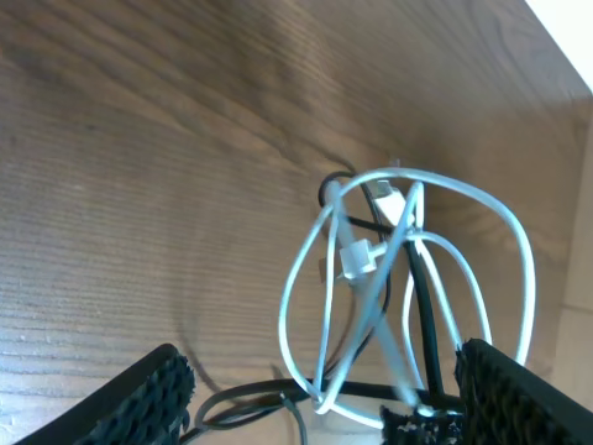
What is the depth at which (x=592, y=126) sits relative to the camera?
745 mm

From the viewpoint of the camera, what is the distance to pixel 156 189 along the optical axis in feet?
0.870

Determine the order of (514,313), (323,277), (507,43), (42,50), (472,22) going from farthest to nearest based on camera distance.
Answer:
(514,313) → (507,43) → (472,22) → (323,277) → (42,50)

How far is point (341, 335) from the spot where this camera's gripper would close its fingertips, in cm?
29.5

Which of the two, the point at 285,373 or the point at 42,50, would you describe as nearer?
the point at 42,50

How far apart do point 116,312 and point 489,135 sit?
1.590 feet

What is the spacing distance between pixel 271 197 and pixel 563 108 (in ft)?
2.043

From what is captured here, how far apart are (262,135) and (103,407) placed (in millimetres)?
262

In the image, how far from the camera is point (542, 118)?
0.616 m

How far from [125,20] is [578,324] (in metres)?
0.836

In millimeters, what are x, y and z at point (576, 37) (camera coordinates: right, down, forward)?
(448, -296, 608)

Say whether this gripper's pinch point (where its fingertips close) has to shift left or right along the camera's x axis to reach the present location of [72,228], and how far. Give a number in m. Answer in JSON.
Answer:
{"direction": "left", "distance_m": 0.134}

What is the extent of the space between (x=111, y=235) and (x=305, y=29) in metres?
0.218

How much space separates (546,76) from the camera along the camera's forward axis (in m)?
0.610

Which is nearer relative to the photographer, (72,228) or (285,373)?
(72,228)

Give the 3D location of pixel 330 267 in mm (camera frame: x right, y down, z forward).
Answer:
(31, 41, 361)

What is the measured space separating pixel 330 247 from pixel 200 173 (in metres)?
0.133

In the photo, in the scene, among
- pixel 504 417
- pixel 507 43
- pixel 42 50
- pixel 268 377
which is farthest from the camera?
pixel 507 43

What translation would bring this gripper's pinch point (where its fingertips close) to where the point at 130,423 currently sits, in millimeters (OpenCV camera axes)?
(-34, 1, -24)

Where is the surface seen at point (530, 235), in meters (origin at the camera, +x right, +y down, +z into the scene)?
(0.376, 0.021, 0.619)

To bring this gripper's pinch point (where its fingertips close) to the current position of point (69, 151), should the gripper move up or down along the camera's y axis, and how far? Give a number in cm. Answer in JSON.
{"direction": "up", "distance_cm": 7.4}

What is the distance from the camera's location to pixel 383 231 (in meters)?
0.398

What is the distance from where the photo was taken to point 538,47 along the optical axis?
0.585 m

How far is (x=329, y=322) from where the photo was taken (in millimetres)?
366

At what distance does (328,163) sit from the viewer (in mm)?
351

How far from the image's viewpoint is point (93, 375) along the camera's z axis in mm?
251

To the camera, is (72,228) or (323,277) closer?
(72,228)
